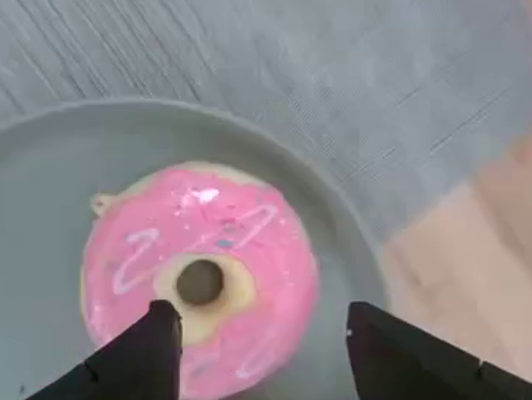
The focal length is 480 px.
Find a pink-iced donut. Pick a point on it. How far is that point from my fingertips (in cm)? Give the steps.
Where the fingertips would meet: pixel (265, 319), depth: about 10.9 cm
Pink-iced donut: pixel (199, 242), depth: about 14.9 cm
Forward = object depth - fingertip depth = 14.9 - 10.9 = 4.0 cm
Right of the fingertips: about -1.7 cm
Down from the fingertips: about -1.7 cm
Total distance = sqrt(forward^2 + right^2 + down^2) = sqrt(4.0^2 + (-1.7)^2 + (-1.7)^2) = 4.7 cm
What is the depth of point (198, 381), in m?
0.15
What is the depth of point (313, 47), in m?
0.18
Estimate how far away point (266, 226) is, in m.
0.15
